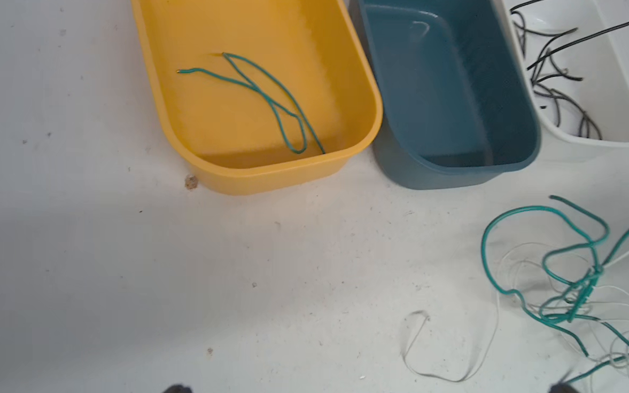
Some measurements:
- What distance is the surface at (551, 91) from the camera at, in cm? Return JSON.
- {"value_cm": 44.4}
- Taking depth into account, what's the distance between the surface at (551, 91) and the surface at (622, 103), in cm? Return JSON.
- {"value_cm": 8.2}
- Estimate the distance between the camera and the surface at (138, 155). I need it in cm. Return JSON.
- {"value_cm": 31.5}
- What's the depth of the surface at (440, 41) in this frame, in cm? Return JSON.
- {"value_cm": 43.9}
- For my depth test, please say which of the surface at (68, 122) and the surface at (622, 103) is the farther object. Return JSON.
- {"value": "surface at (622, 103)"}
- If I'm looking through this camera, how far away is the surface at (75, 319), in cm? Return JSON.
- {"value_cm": 26.2}
